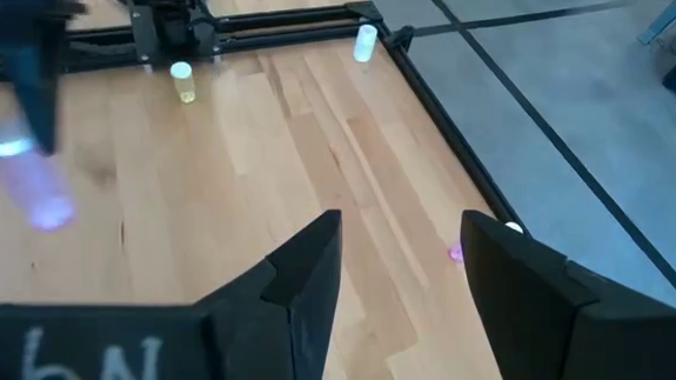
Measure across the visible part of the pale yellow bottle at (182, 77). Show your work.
Physical span ≈ 6.2 cm
Edge pixels: (178, 63), (191, 101)
Apparent span = √((191 − 178)² + (101 − 63)²) = 40 px
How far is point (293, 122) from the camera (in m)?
0.596
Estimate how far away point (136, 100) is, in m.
0.563
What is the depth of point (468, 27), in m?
2.421
